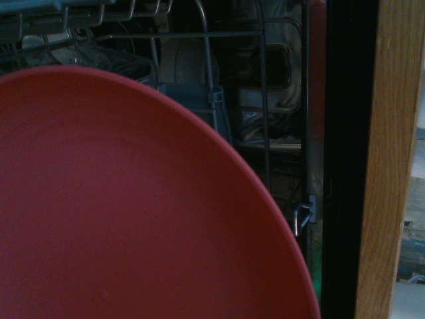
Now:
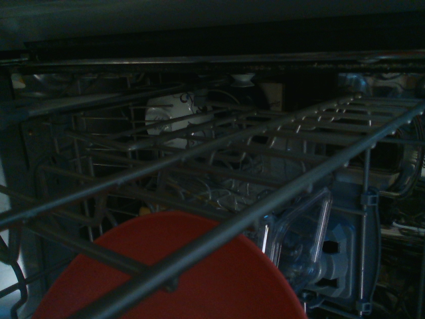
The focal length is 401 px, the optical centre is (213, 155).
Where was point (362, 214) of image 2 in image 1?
[212, 112]
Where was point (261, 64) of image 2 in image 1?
out of view
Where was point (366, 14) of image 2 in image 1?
out of view
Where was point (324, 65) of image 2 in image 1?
out of view
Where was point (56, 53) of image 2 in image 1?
out of view
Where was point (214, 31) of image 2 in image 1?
out of view
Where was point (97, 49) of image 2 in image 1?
out of view
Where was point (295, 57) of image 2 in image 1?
out of view
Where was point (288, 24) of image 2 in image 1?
out of view
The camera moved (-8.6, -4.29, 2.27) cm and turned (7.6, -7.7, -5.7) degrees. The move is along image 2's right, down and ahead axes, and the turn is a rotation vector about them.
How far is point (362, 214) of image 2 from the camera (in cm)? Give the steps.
Same point in image 1: (212, 112)
Lens distortion: small
Without the rotation = (212, 112) rotated by (-7.6, 7.7, 5.7) degrees = (268, 168)
Parallax in x = 268 − 362 = -94 px
Pixels from centre = 268 − 213 = 55 px
Depth = (focal length × move right − pixels from centre × move ahead) / parallax = (401 × (-8.6) − 55 × 2.27) / (-94) = (-3448.6 − 124.85) / (-94) = -3573.45 / (-94) = 38.0 cm
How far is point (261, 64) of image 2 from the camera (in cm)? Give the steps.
Same point in image 1: out of view, so can't triangulate
Estimated depth ≈ 37.7 cm
